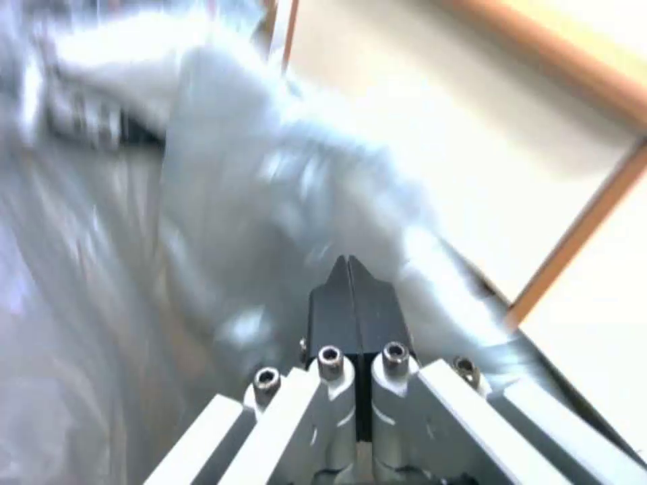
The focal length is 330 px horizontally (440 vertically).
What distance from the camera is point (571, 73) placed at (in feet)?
0.799

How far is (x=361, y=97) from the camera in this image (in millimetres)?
412

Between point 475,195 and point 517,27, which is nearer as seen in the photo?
point 517,27

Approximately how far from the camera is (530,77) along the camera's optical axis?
0.908 feet

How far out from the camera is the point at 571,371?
64.3 centimetres

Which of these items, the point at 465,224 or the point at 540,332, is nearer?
the point at 465,224

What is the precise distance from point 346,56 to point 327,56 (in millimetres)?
33

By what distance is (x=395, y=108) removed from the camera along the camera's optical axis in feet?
1.259

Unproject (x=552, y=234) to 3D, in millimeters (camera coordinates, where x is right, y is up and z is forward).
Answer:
(212, 7, 302)

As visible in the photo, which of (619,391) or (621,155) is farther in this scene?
(619,391)

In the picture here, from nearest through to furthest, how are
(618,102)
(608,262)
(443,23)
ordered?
(618,102), (443,23), (608,262)

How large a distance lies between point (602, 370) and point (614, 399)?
0.150 feet

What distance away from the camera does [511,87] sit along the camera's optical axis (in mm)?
291

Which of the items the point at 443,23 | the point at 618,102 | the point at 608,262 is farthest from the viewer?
the point at 608,262

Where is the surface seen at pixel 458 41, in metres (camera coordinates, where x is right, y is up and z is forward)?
(0.129, 0.145, 0.311)

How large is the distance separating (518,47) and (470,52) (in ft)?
0.150

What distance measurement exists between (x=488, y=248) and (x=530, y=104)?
11.4 cm

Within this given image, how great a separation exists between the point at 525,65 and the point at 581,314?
0.500m

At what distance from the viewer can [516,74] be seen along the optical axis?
284 millimetres

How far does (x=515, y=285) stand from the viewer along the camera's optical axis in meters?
0.338

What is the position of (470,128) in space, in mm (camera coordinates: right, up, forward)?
(148, 87, 328)

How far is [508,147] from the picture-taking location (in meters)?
0.308

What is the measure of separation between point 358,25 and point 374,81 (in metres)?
0.053
